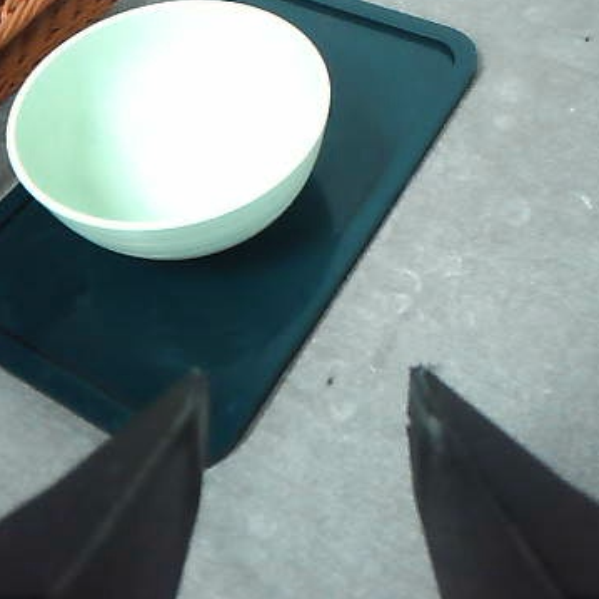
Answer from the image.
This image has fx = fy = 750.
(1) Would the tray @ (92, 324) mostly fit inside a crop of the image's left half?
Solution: yes
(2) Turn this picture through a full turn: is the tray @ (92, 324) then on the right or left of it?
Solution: left
